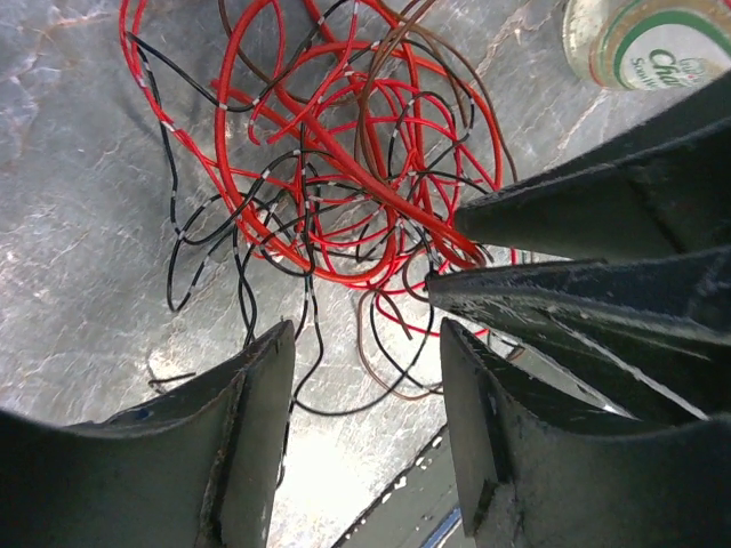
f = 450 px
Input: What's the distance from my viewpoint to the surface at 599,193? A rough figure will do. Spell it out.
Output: Eleven centimetres
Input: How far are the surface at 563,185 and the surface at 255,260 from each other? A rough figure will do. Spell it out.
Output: Twelve centimetres
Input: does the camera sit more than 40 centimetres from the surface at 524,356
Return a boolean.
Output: False
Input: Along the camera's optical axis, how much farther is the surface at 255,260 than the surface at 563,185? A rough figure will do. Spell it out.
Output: Seven centimetres
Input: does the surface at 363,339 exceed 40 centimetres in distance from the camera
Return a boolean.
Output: False
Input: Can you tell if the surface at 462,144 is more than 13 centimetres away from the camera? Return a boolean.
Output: True
